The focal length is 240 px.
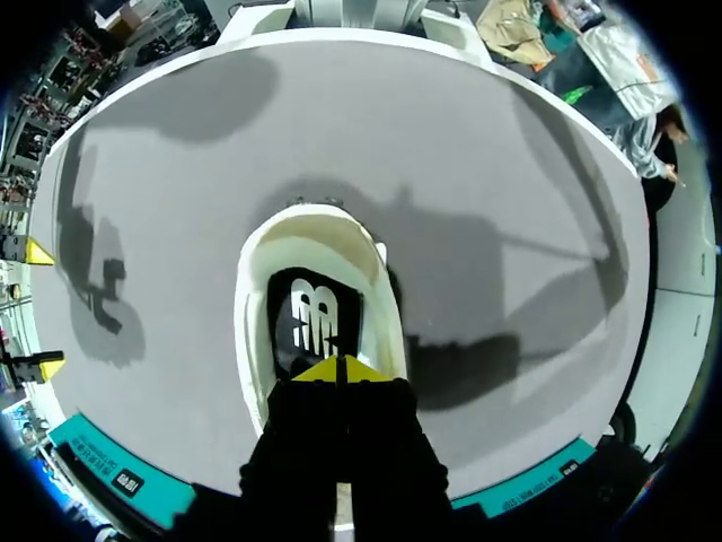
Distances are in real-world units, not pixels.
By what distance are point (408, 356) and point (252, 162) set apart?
0.713 ft

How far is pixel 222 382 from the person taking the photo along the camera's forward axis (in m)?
0.18

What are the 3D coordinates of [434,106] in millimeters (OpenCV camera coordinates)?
(82, -164, 188)

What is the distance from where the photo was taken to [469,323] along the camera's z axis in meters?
0.20

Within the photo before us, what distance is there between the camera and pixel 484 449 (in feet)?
0.68

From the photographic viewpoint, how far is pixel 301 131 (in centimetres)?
18.2

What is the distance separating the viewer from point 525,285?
19.9cm

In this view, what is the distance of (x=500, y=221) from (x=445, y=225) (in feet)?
0.21

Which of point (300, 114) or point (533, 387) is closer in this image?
point (300, 114)

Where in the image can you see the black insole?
(311, 321)

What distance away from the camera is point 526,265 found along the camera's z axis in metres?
0.20

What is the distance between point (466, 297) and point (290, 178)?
7.19 inches

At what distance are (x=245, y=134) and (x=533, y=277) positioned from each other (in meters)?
0.32

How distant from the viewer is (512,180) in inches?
7.68

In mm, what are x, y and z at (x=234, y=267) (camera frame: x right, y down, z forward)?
(-99, -3, 183)

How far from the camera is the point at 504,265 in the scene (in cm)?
19.7
